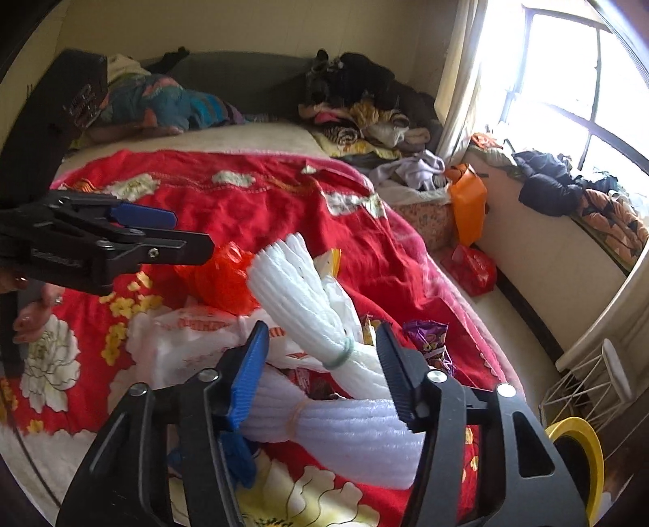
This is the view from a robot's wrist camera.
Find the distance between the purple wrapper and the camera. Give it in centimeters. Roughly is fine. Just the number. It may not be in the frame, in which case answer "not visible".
23
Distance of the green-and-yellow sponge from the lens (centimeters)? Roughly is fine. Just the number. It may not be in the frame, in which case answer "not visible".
not visible
